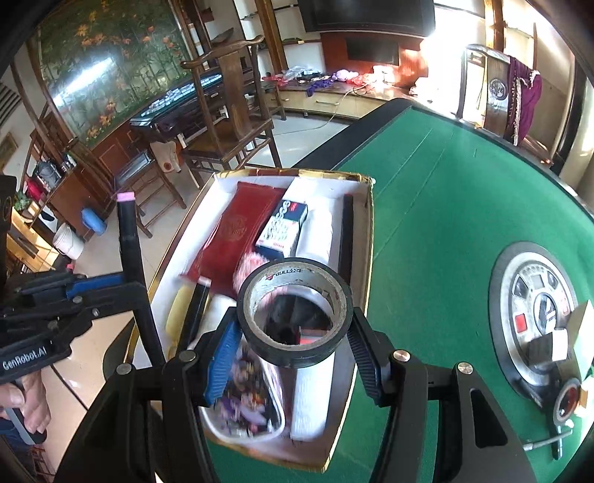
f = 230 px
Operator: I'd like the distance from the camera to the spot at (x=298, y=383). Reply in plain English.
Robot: The distance between the lens and the spot at (x=298, y=383) is 5.9in.
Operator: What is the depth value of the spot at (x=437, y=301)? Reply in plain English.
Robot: Measured from the camera, the spot at (x=437, y=301) is 8.2in away.
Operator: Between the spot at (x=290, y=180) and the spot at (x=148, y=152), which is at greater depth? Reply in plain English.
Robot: Seen from the camera, of the spot at (x=290, y=180) and the spot at (x=148, y=152) the further one is the spot at (x=148, y=152).
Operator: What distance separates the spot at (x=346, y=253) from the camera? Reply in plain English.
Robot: In this image, the depth of the spot at (x=346, y=253) is roughly 9.6in.
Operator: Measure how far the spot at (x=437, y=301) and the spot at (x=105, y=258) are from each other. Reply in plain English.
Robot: Measured in 3D, the distance from the spot at (x=437, y=301) to the spot at (x=105, y=258) is 90.7in.
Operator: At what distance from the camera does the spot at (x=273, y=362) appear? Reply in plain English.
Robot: The spot at (x=273, y=362) lies at roughly 3.8in from the camera.
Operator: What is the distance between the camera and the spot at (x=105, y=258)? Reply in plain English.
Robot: In camera coordinates, the spot at (x=105, y=258) has a depth of 61.2in.
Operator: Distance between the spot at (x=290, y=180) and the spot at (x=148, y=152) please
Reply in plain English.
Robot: The estimated distance from the spot at (x=148, y=152) to the spot at (x=290, y=180) is 69.2in.
